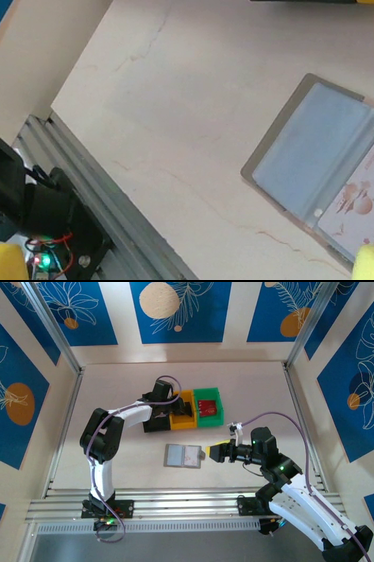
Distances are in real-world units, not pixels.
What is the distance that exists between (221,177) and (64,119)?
1.246 feet

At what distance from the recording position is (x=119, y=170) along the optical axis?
0.504m

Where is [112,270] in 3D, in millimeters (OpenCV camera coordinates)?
(-78, 137, 443)

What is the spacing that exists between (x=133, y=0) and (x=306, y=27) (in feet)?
1.214

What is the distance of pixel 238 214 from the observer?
1.154ft

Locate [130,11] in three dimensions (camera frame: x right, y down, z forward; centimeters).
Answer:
(-9.1, -20.6, 65.4)

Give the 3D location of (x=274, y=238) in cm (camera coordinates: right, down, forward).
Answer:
(6.6, 7.5, 31.9)

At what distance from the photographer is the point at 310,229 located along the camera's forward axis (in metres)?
0.297

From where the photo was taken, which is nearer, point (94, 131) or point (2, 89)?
point (94, 131)

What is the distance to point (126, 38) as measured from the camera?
0.626 metres

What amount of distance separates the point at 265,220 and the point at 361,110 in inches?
4.35

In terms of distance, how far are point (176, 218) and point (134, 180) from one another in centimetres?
9.3

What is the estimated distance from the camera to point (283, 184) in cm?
32.6

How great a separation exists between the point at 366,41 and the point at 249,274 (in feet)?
0.666

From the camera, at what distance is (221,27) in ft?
1.529

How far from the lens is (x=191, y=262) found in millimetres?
369

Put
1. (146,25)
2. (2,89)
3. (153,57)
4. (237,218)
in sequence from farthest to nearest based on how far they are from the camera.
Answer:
(2,89) > (146,25) > (153,57) > (237,218)

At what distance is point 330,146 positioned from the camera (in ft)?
1.006

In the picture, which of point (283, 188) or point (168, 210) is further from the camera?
point (168, 210)

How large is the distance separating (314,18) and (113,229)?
11.95 inches

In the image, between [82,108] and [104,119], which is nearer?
[104,119]

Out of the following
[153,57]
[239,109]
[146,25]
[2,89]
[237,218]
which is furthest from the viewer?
[2,89]

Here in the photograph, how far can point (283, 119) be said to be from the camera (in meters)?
0.352
